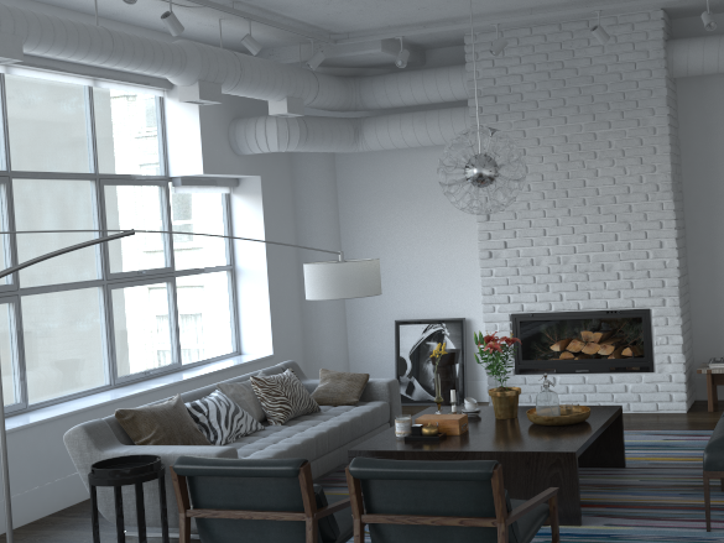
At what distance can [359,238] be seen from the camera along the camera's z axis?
10.3 metres

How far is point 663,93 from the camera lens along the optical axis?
852 cm

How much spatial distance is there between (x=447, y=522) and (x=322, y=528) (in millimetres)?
700

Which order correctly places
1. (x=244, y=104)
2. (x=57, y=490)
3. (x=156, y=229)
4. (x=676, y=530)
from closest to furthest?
1. (x=676, y=530)
2. (x=57, y=490)
3. (x=244, y=104)
4. (x=156, y=229)

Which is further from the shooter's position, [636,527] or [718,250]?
[718,250]

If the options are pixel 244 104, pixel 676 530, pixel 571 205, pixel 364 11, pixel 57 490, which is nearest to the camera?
pixel 676 530

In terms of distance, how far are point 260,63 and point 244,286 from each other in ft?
7.63

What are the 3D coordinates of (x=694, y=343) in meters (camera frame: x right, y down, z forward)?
(2.81, 0.61, 9.14)

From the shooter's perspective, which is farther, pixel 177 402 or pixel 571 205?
pixel 571 205

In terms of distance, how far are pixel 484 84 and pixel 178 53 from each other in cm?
289

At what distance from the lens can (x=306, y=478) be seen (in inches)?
183

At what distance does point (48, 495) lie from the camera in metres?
7.00

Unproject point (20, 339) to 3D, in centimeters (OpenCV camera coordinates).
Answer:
(-221, 44, 731)

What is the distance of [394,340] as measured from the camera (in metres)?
10.2

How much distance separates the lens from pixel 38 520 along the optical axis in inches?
271

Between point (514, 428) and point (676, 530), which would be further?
point (514, 428)

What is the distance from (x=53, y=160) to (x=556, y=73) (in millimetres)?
18853

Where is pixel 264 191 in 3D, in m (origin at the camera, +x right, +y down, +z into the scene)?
(-0.86, -0.71, 9.73)

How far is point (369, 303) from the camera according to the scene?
10307mm

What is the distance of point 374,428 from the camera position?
760 centimetres

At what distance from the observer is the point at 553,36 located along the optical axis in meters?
8.85

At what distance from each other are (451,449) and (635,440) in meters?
2.23

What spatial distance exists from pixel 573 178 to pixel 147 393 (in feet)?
12.3
